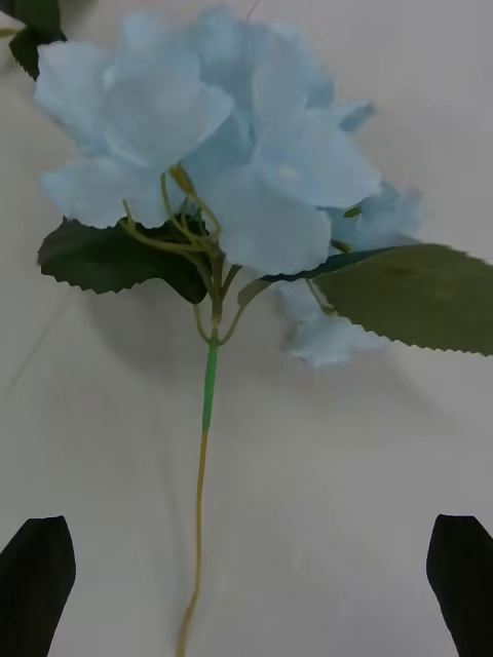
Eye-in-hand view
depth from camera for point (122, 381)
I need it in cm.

The camera is 23.7 cm from point (122, 381).

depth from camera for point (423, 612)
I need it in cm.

It's 21.4 cm away.

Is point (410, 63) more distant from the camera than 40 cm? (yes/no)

No

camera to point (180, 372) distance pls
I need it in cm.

About 23.1 cm.

